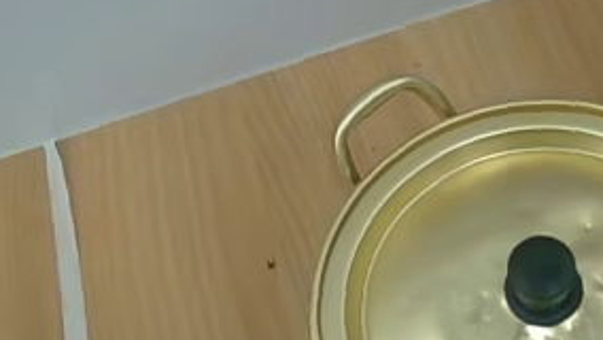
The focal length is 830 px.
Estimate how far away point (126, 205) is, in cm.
44.0
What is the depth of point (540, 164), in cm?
32.7
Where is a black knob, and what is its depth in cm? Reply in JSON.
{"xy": [544, 287], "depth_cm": 27.4}
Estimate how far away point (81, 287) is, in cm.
42.4
